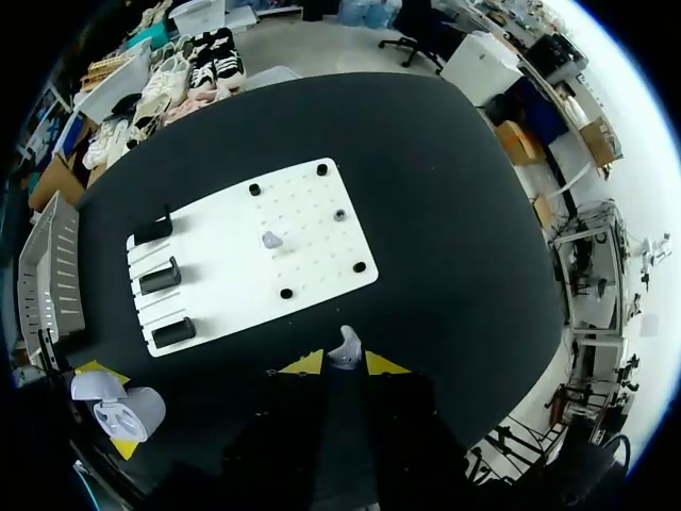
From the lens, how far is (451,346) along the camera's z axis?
26.1 centimetres

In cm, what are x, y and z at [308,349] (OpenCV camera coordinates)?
(-4.0, 8.9, 22.9)

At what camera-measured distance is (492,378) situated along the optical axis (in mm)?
271

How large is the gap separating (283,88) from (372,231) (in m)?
0.28

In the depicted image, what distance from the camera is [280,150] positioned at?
25.0 centimetres

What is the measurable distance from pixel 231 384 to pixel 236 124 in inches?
13.42

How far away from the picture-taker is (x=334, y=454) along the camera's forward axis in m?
0.22

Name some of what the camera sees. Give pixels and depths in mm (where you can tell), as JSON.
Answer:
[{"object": "white board", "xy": [308, 202], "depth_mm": 241}, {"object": "small pale earbud", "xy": [343, 347]}, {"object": "dark table", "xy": [448, 213], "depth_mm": 282}, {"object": "board among black pegs", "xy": [338, 213], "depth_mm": 239}]

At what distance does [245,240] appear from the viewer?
22.3 cm

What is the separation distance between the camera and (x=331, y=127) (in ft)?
0.88

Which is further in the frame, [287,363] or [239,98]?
[239,98]

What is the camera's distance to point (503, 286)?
0.29 m

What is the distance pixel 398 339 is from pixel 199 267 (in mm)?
240

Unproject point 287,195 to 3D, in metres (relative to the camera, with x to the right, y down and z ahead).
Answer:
(-0.064, -0.081, 0.237)

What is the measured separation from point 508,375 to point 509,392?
0.136ft

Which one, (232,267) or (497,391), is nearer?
(232,267)

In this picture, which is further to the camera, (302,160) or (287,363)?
(302,160)

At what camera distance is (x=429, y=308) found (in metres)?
0.26
